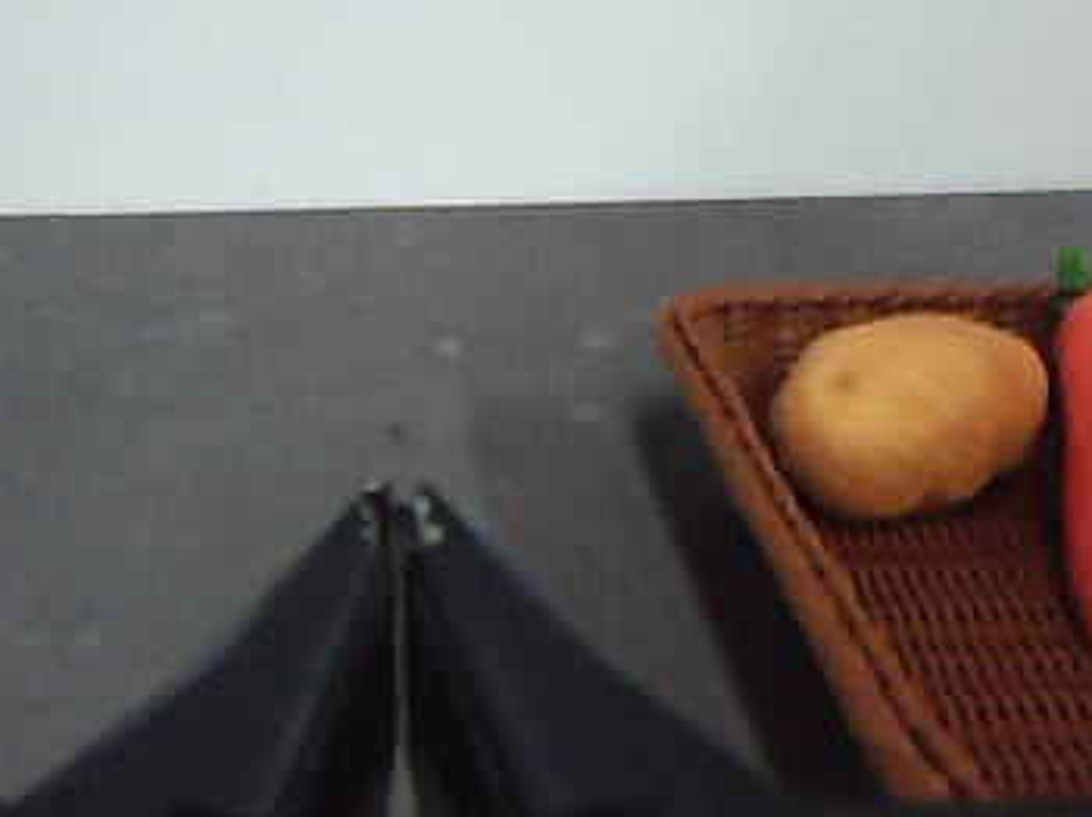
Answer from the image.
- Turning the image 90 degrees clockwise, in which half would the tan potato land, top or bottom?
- Bottom
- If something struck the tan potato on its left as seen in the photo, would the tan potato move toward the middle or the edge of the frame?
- The edge
